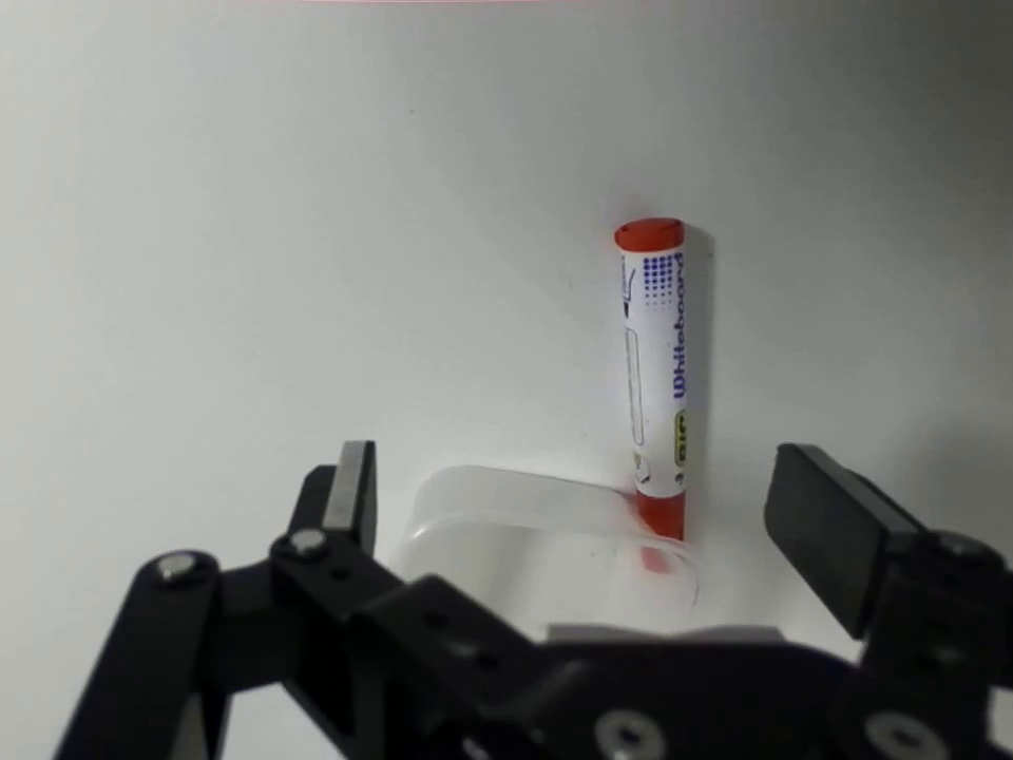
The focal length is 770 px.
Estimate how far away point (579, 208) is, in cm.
25.0
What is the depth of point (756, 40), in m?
0.235
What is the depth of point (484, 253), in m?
0.253
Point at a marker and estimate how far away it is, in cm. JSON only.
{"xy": [651, 239], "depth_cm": 24.5}
